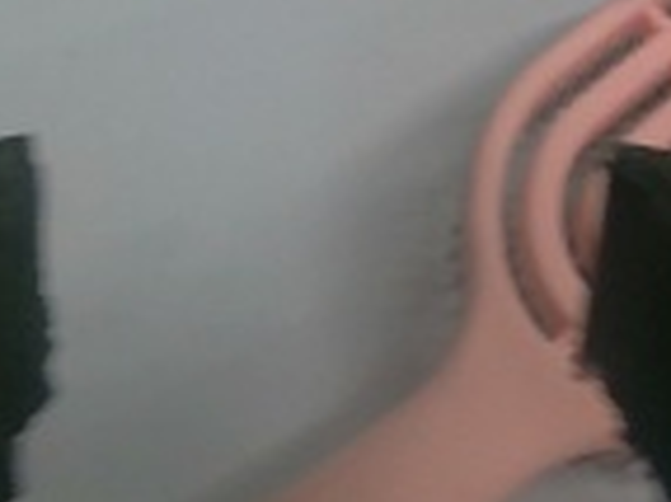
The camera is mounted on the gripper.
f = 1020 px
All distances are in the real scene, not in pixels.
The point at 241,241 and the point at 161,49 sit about 2.0 in from each other.
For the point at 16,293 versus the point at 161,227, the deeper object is the point at 161,227.
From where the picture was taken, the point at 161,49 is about 8.4 in away.
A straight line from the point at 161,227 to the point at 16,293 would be 3.9 in long.
